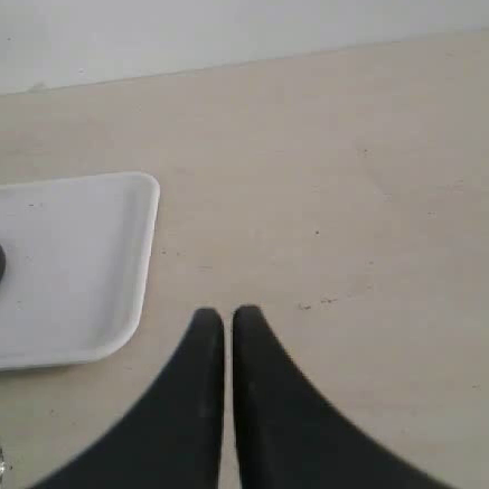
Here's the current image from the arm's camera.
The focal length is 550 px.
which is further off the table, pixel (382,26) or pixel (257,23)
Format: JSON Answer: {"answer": "pixel (257,23)"}
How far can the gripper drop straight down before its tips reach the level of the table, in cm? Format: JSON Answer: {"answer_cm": 16.5}
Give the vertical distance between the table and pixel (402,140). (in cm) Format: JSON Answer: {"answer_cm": 0.0}
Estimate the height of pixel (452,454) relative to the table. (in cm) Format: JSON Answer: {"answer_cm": 0.0}
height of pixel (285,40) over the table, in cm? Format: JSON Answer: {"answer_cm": 2.3}
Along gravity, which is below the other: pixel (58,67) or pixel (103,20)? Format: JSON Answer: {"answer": "pixel (58,67)"}
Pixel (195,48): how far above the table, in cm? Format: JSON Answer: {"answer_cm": 2.7}
